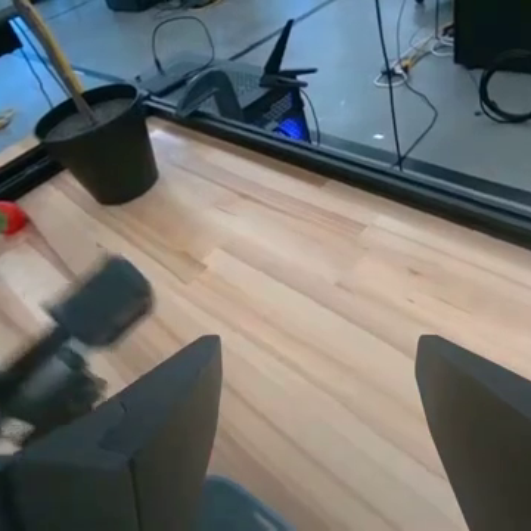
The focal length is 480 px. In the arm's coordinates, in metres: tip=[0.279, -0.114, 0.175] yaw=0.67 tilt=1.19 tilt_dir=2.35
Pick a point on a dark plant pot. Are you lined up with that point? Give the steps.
Dark plant pot: at (102, 143)
Where the gripper would land if lowered vertically: below the image
Error right in the image ~ -0.224 m
Error up in the image ~ 0.371 m
Image right, in the arm's axes = (cos(yaw), sin(yaw)) = (cos(0.67), sin(0.67)) = (0.784, 0.621)
Image up, in the arm's axes = (-sin(yaw), cos(yaw)) = (-0.621, 0.784)
Move = error right * image right + error up * image up = -0.224 * (0.784, 0.621) + 0.371 * (-0.621, 0.784) = (-0.406, 0.152) m
New position = tip + move = (0.279, -0.114) + (-0.406, 0.152) = (-0.127, 0.038) m
Distance to move = sqrt((-0.406)**2 + 0.152**2) = 0.434 m
Lined up (within 0.02 m)? 0.434 >= 0.02, so no
